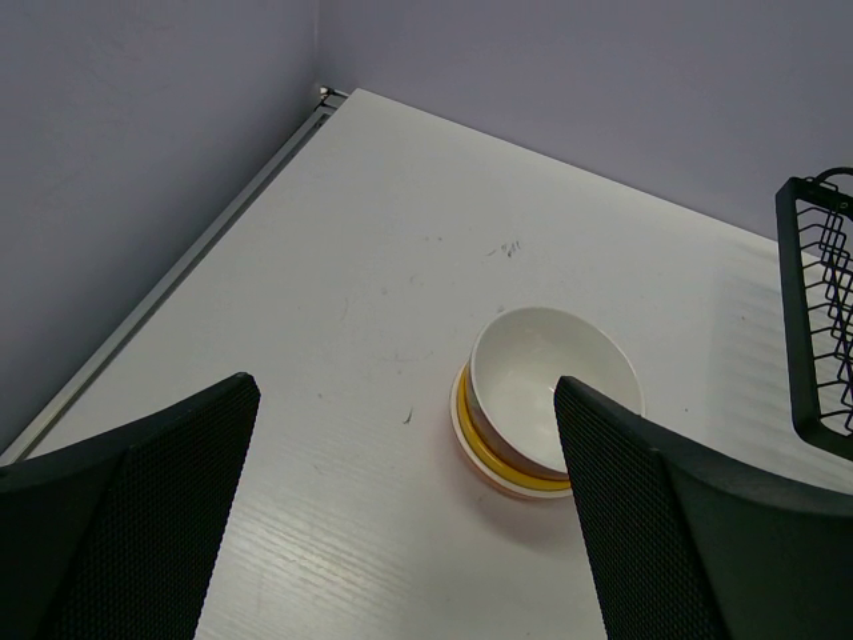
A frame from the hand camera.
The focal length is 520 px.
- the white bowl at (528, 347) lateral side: right
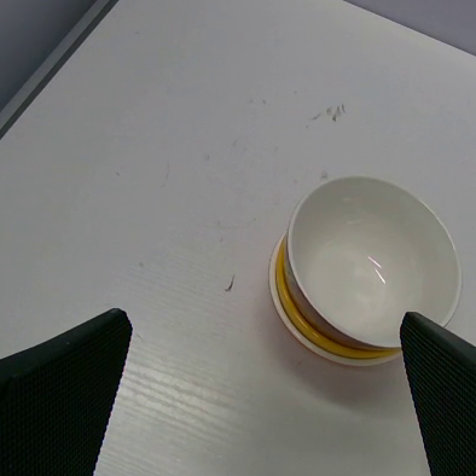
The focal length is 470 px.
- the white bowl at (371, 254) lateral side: right
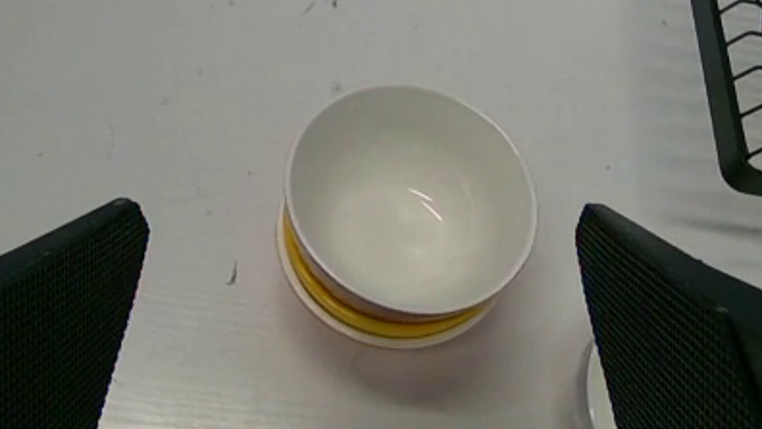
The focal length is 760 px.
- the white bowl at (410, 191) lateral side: right
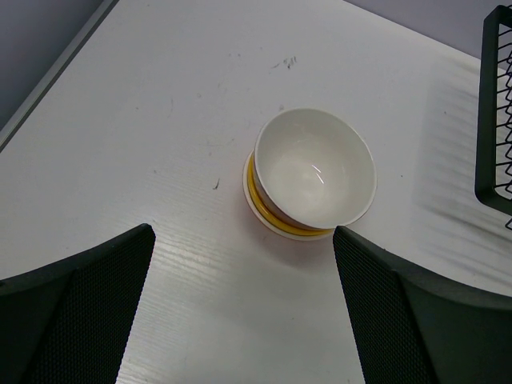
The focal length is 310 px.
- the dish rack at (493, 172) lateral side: right
